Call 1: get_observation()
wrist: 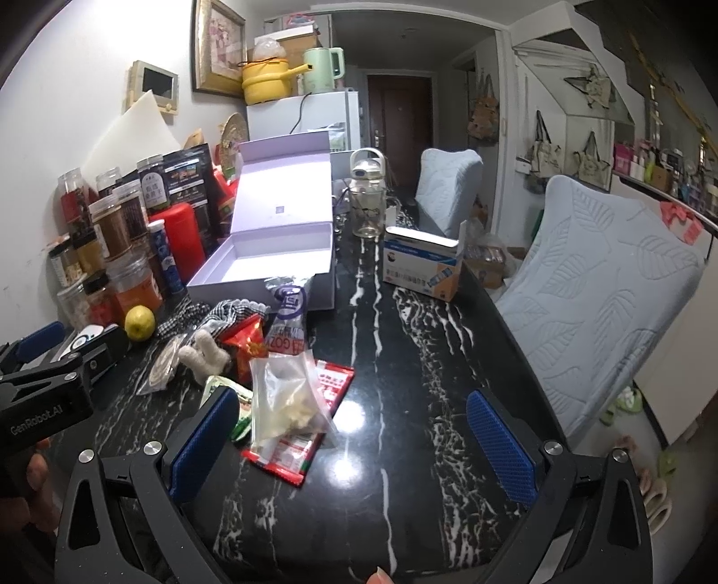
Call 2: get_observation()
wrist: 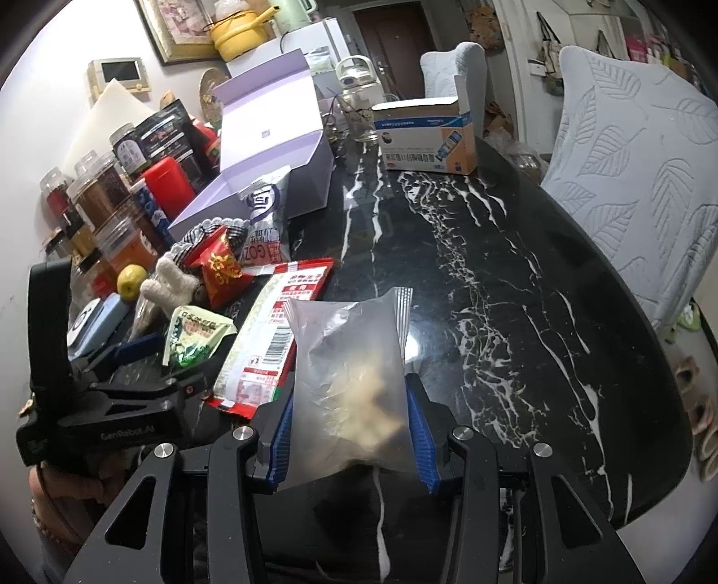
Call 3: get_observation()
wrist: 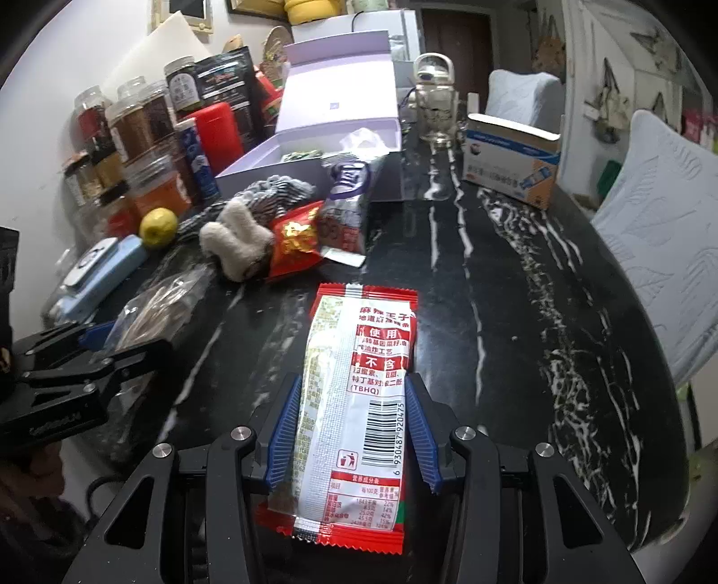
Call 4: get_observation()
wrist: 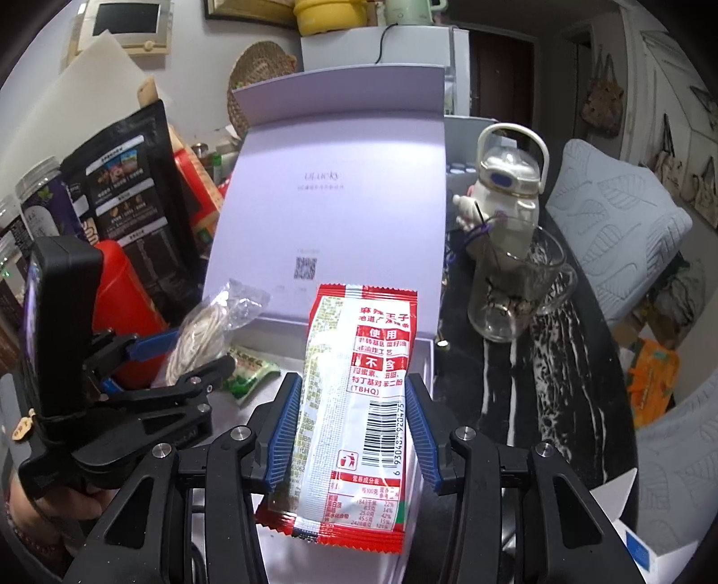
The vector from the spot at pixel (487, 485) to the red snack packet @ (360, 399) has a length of 6.8 cm.
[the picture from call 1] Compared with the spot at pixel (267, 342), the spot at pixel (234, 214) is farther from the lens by 23.6 cm.
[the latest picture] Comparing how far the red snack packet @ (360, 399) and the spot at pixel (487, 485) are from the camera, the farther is the red snack packet @ (360, 399).
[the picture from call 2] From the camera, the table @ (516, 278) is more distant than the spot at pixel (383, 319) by 3.1 cm.
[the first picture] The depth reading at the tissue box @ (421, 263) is 39.1 cm.
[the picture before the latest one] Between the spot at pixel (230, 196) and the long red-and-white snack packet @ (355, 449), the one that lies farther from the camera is the spot at pixel (230, 196).
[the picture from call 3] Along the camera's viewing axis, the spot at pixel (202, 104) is 33.2 cm out.
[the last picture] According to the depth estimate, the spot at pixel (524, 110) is 224.2 cm from the camera.
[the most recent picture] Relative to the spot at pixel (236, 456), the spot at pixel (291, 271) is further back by 16.2 cm.
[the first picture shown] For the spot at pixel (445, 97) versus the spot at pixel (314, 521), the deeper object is the spot at pixel (445, 97).
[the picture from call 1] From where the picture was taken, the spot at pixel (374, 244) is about 58.3 cm away.
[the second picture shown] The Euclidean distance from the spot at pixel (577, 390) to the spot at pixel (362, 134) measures 54.6 cm.
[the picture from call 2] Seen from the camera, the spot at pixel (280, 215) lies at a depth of 24.7 cm.
